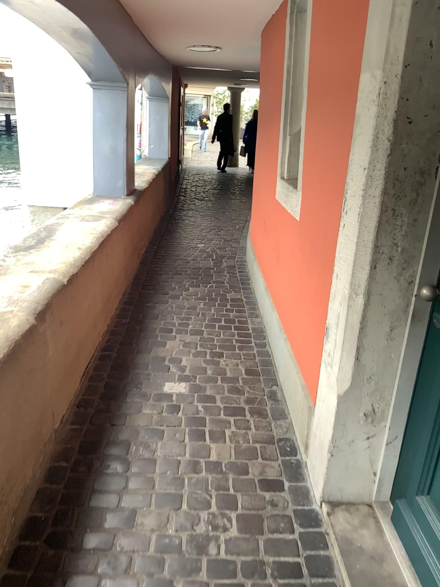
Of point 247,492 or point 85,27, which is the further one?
point 85,27

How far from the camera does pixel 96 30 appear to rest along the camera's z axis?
271 cm

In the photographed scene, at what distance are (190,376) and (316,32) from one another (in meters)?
1.70

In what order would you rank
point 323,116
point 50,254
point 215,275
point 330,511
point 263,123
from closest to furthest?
point 330,511
point 323,116
point 50,254
point 263,123
point 215,275

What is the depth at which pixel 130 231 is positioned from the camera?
150 inches

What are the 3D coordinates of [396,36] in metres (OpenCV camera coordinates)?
(0.47, -0.66, 1.28)

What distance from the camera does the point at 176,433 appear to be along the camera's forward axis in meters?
2.12

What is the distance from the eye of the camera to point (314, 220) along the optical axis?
6.87ft

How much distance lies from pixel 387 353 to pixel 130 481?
1.05 meters

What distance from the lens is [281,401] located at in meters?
2.29

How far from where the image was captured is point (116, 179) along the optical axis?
402cm

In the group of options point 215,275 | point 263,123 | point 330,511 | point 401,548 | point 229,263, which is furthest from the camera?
point 229,263

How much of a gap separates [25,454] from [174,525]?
0.55 meters

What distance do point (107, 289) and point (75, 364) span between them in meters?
0.80

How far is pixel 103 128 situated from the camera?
388 cm

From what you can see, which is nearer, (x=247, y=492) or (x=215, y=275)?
(x=247, y=492)

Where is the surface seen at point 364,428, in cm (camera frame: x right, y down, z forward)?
(49, 48, 166)

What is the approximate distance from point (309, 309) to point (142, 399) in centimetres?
91

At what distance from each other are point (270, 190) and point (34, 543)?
8.65 feet

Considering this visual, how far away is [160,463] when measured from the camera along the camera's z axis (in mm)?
1940

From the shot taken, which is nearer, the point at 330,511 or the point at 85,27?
the point at 330,511

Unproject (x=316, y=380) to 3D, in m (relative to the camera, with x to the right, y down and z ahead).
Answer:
(0.41, 0.40, 2.07)

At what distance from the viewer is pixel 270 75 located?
364 cm
